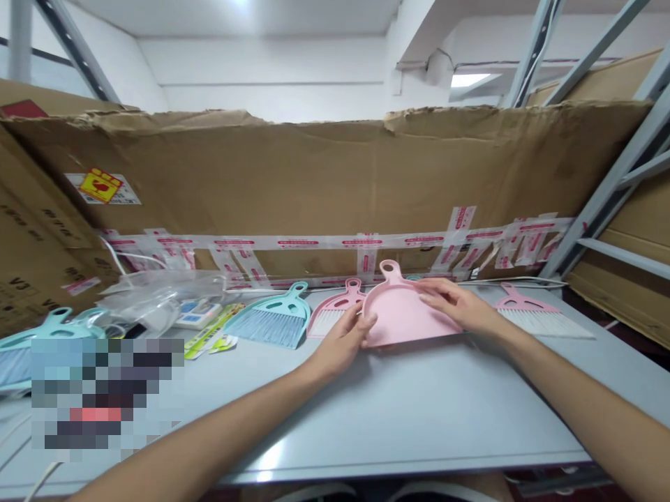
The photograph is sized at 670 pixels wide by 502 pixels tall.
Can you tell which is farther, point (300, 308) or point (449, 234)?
point (300, 308)

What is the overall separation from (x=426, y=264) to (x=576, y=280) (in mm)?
371

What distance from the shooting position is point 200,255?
531 mm

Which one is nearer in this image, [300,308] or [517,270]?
[300,308]

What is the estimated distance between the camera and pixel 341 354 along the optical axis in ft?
1.022

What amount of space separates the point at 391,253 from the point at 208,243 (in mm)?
396

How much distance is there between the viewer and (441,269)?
545 millimetres

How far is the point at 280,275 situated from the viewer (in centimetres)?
56.2

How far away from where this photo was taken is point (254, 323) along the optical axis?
485 millimetres

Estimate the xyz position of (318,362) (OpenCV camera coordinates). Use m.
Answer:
(-0.021, 0.206, 0.310)

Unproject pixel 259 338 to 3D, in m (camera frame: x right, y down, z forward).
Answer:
(-0.145, 0.224, 0.446)

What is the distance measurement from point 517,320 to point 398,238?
32.7 centimetres

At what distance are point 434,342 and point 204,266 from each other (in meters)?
0.539

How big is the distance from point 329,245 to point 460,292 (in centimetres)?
27.3

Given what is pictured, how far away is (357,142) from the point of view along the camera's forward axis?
344 millimetres

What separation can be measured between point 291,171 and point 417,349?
1.535 feet

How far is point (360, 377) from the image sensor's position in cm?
35.1

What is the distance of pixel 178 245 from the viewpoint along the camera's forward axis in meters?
0.519

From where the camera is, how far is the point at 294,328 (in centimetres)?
45.2

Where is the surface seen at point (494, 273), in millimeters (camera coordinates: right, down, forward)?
(430, 80, 560)

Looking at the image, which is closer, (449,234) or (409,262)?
(449,234)
